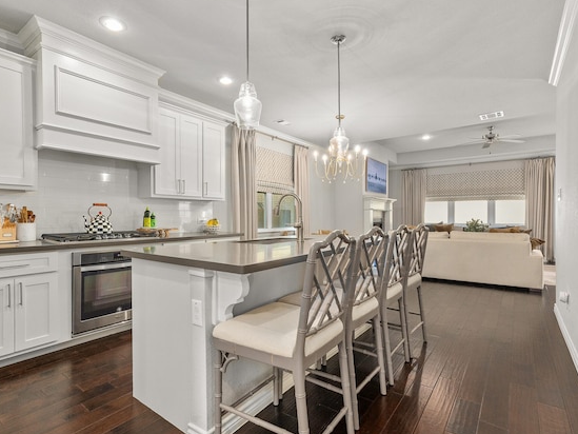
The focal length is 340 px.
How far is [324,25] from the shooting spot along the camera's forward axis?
113 inches

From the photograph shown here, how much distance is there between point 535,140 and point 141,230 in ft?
28.5

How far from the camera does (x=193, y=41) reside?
3050 mm

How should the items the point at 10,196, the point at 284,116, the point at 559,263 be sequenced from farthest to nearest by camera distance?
the point at 284,116 > the point at 559,263 > the point at 10,196

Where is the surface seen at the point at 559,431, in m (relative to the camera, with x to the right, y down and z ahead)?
(1.41, 1.12, 1.80)

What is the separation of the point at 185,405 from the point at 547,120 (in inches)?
288

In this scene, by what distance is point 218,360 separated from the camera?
1548mm

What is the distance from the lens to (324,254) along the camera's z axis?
1988 millimetres

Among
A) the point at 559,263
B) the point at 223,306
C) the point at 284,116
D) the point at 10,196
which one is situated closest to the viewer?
the point at 223,306

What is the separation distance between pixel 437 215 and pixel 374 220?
115 inches

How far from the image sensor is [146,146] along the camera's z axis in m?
3.52

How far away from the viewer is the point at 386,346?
2.28 metres

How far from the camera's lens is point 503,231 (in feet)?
20.1

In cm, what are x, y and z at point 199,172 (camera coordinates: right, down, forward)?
(-117, -58, 437)

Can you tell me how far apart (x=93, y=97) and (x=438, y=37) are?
10.3 feet

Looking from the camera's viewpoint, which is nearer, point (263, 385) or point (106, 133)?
point (263, 385)

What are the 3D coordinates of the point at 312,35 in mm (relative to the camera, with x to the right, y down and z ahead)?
(193, -1575, 3011)

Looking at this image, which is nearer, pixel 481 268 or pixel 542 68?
pixel 542 68

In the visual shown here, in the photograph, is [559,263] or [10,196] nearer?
[10,196]

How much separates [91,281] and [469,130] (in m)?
7.10

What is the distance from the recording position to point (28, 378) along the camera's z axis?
2.21 meters

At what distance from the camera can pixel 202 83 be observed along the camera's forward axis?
3.98 meters

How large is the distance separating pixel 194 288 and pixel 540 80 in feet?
15.3
